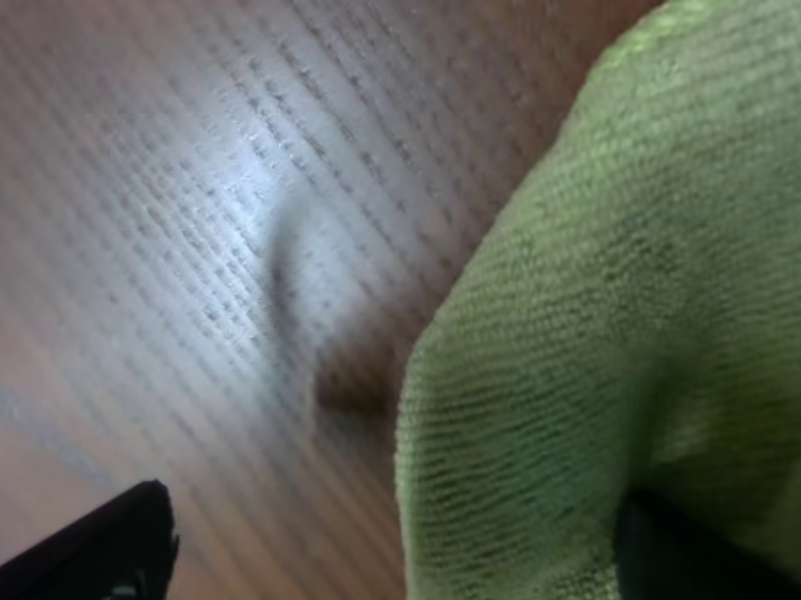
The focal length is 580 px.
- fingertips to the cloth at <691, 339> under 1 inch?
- no
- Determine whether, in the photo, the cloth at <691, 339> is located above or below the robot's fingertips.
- above
